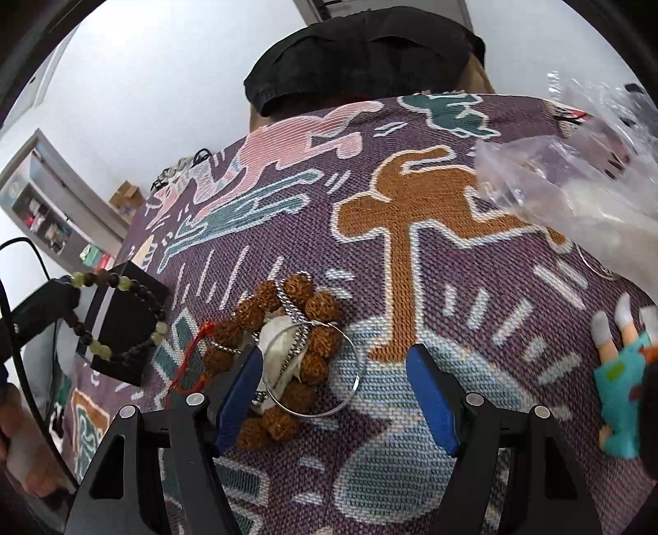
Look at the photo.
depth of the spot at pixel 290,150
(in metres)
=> 0.30 metres
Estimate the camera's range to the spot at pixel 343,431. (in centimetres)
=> 12 centimetres
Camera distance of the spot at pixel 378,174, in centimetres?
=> 20 centimetres
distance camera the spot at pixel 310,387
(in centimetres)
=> 13 centimetres
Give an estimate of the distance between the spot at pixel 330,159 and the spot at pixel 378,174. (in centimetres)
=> 7 centimetres
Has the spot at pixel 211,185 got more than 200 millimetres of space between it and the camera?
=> Yes
